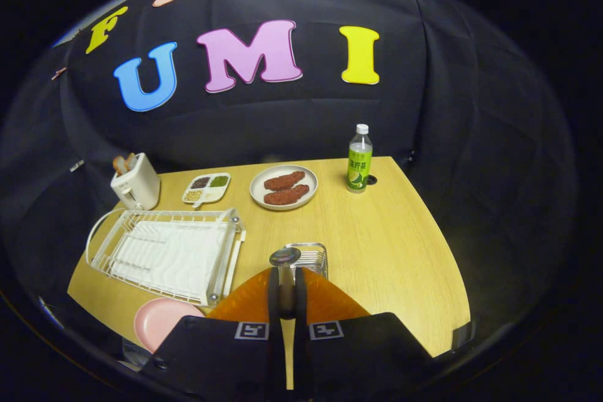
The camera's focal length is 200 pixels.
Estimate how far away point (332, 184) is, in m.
0.577
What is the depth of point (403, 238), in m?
0.388
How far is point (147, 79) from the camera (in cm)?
51.1
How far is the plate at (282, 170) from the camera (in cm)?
58.8
